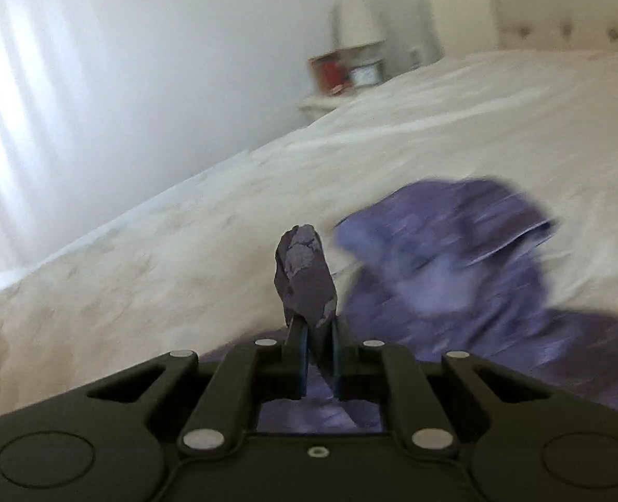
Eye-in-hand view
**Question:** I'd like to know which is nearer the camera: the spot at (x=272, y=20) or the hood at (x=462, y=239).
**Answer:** The hood at (x=462, y=239).

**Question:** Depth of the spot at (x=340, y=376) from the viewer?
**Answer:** 9.5 centimetres.

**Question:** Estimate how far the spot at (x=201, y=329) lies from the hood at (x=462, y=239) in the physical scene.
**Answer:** 28.9 centimetres.

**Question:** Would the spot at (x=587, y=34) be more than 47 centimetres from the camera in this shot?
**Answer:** Yes.

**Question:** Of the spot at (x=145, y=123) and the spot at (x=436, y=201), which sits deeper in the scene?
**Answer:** The spot at (x=145, y=123).

